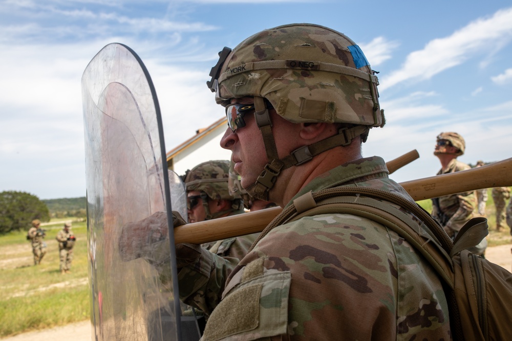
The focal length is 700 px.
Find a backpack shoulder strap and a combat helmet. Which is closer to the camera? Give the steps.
Backpack shoulder strap: at (384, 219), depth ≈ 124.0 cm
Combat helmet: at (299, 88), depth ≈ 137.6 cm
Compare the depths: 124.0 < 137.6
Answer: backpack shoulder strap
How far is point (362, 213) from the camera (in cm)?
124.1
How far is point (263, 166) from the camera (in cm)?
142.1
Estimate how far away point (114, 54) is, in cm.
128.0
